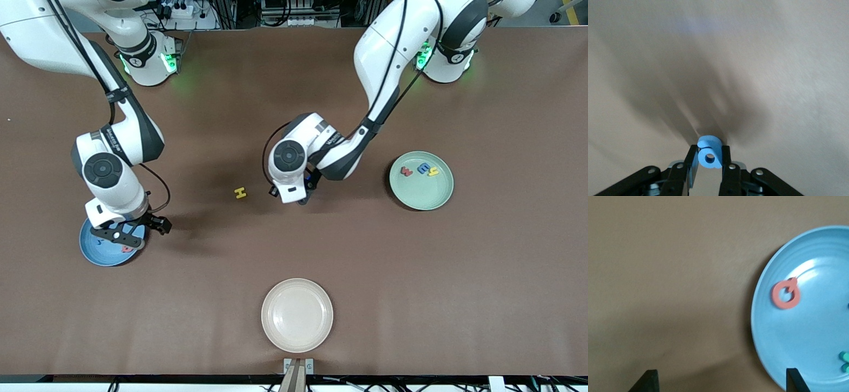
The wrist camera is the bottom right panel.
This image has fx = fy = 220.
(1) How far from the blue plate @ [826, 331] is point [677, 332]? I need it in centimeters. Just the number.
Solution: 17.1
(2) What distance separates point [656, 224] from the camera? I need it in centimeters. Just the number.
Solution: 24.2
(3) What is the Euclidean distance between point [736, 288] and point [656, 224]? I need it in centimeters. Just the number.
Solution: 11.1
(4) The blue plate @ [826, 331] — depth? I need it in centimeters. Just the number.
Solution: 24.4
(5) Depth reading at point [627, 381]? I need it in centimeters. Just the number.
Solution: 24.0
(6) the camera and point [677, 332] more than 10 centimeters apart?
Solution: yep
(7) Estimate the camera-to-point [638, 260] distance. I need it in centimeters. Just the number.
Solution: 24.1
